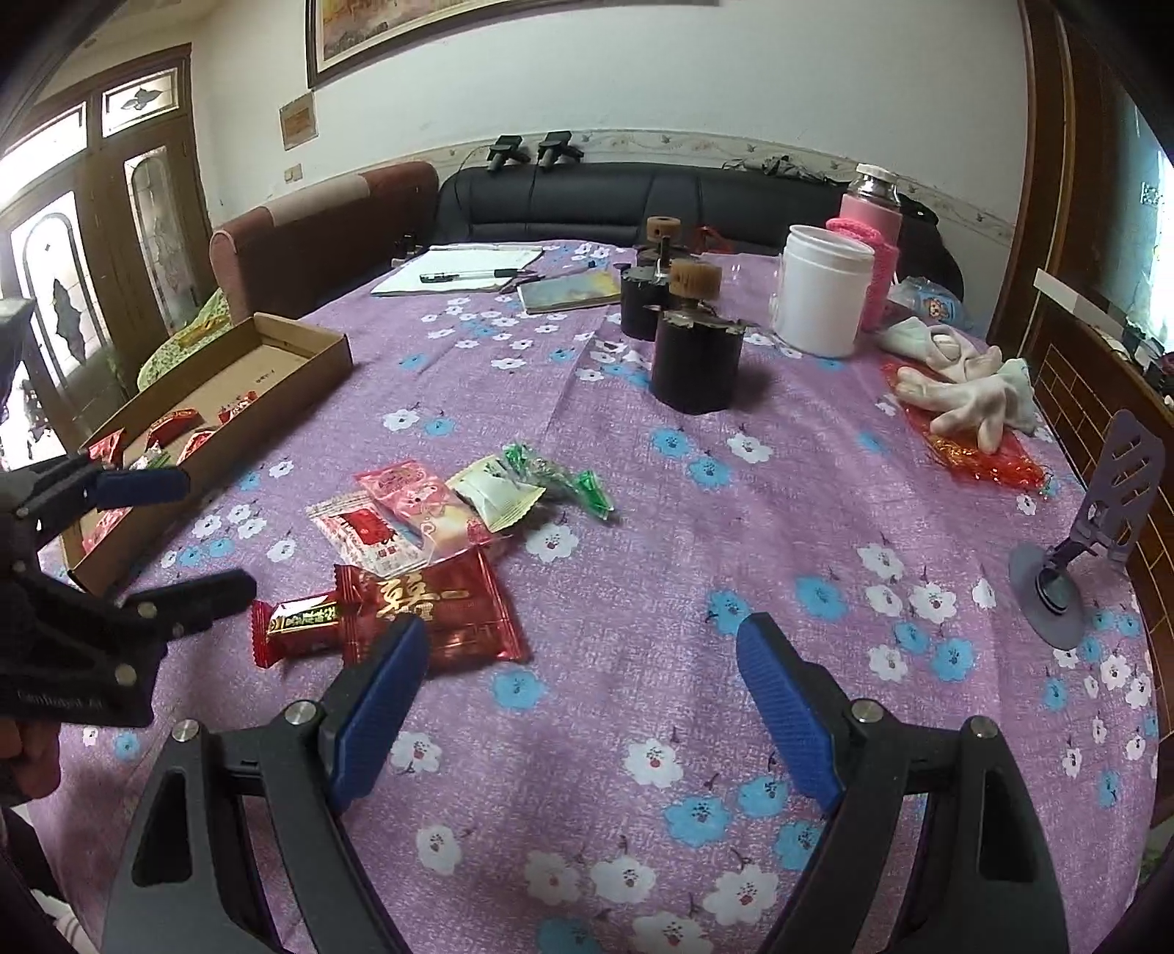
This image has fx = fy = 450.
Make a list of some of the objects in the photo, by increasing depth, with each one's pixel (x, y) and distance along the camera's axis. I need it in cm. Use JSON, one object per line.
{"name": "red candy packet", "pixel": [310, 625], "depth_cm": 16.2}
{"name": "red candy packet", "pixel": [469, 621], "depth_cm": 16.8}
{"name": "red candy packet", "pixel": [354, 525], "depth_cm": 20.3}
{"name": "pink candy packet", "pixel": [417, 497], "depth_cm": 21.6}
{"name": "green candy wrapper", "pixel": [585, 488], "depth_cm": 22.1}
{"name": "white glove", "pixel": [947, 351], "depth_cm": 29.5}
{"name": "white plastic bucket", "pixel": [826, 276], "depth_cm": 30.1}
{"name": "pink thermos", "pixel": [872, 199], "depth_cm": 30.6}
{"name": "cardboard box", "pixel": [290, 365], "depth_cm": 36.0}
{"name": "white paper", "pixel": [464, 258], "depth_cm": 56.8}
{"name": "black sofa", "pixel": [611, 203], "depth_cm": 120.7}

